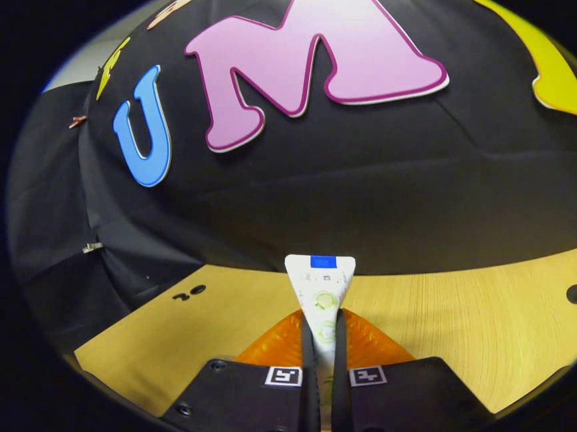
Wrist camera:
### Tell me the distance from the viewpoint to point (179, 339). Round it. Reply in plain English.
The distance between the lens and point (179, 339) is 35 centimeters.

### Range to point (485, 218)? Round it. Reply in plain English.
The depth of point (485, 218) is 21 centimeters.

### In this picture, how far from the camera is point (272, 280)? Round it. Reply in plain English.
The camera sees point (272, 280) at a depth of 52 centimeters.

